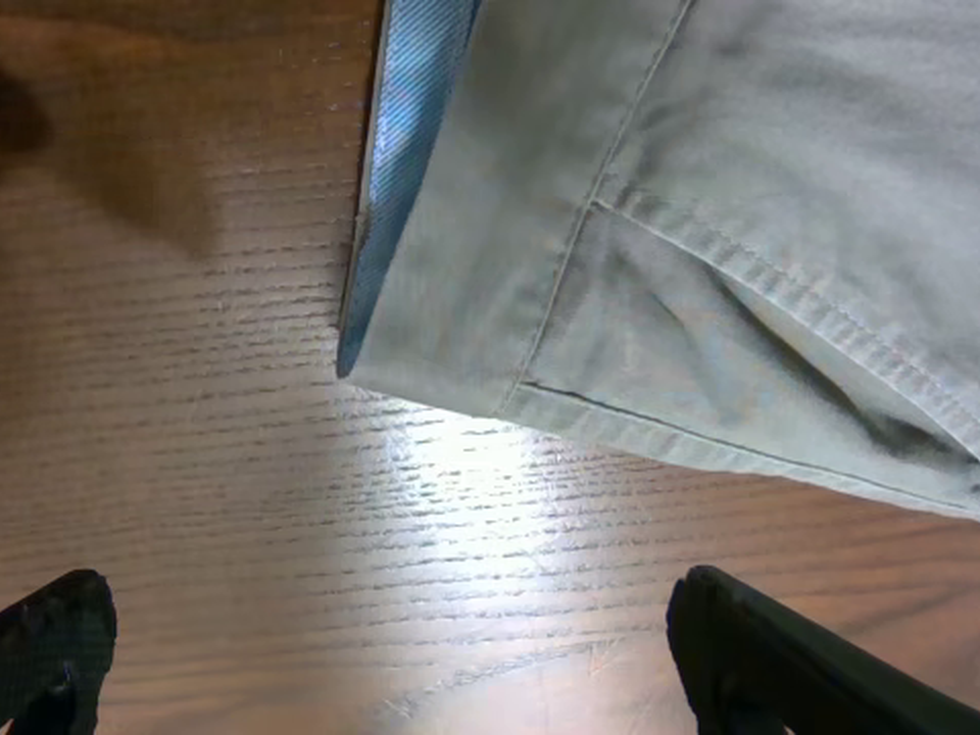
Input: How far ahead of the fingertips, in the direction they point, is the cloth at 713,276?
Output: 76 millimetres
Input: Do I correct left or right to get aligned with the cloth at 713,276?
Output: right
Input: camera image wise should i go up or down to be aiming at the cloth at 713,276
Output: up
